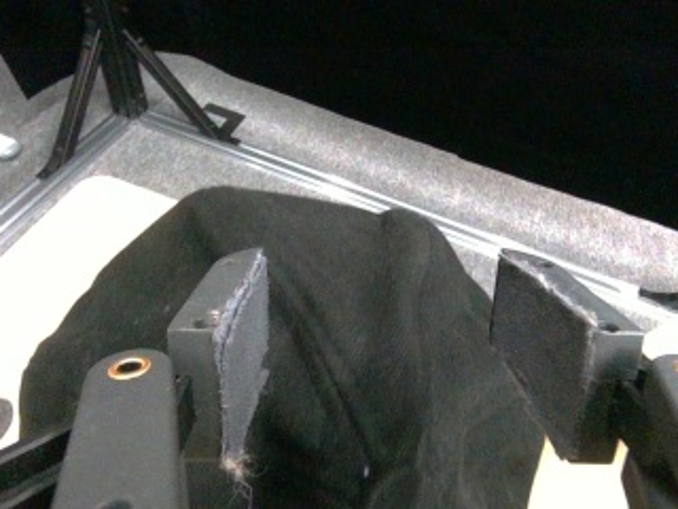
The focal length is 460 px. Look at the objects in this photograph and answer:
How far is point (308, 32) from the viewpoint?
117.8 cm

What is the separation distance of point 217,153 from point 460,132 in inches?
29.17

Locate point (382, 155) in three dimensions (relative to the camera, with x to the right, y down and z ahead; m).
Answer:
(0.146, -0.330, 1.543)

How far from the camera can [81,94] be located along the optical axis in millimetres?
1306

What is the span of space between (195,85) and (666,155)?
143.5 cm

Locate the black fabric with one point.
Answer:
[369,350]

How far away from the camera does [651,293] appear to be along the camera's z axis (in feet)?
4.426

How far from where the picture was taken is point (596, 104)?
1078mm

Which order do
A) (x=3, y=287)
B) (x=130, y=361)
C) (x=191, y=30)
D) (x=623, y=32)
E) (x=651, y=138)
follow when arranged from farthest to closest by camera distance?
(x=191, y=30)
(x=651, y=138)
(x=623, y=32)
(x=3, y=287)
(x=130, y=361)

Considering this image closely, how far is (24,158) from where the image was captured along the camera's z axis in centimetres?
135.3

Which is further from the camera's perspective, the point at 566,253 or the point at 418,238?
the point at 566,253

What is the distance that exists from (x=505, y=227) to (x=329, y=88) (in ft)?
2.236

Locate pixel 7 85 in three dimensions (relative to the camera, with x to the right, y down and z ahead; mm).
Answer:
(-1103, -560, 1524)

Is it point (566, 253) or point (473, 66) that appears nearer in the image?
point (473, 66)

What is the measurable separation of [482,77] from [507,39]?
0.356ft

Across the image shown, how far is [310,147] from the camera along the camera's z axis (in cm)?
151.0

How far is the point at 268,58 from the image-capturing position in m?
1.286

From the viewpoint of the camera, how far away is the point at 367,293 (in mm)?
156
